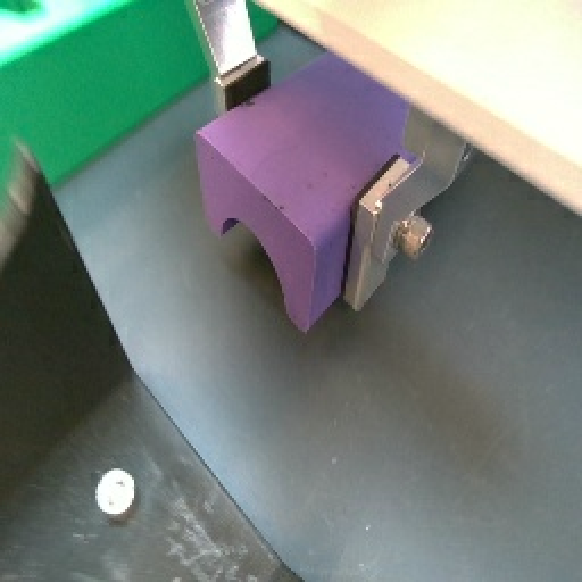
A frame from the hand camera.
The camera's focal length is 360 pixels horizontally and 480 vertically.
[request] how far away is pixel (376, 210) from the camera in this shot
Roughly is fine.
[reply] 0.10 m
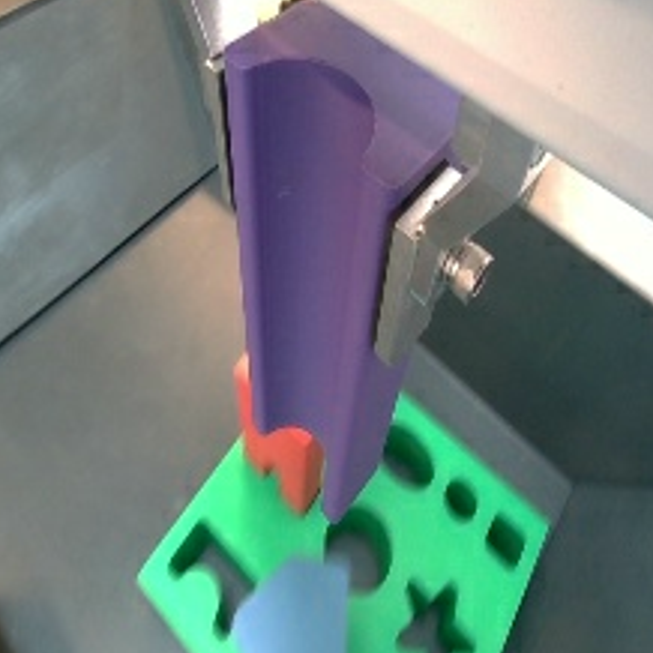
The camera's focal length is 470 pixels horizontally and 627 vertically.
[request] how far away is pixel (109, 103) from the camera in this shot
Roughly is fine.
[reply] 0.53 m
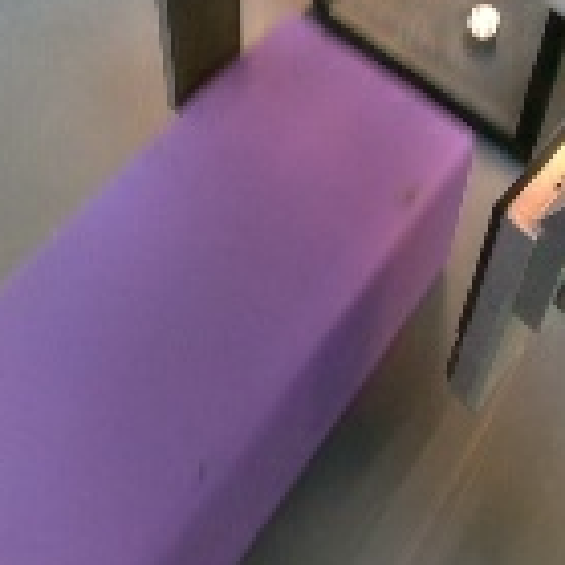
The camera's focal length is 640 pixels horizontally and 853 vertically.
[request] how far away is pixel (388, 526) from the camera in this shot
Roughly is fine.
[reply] 0.14 m
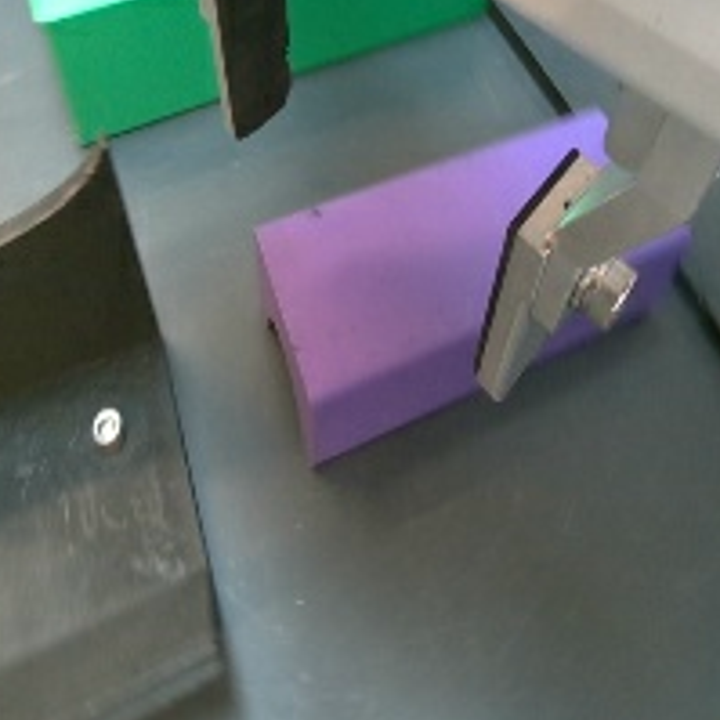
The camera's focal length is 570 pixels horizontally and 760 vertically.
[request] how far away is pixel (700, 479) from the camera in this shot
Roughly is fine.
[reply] 0.21 m
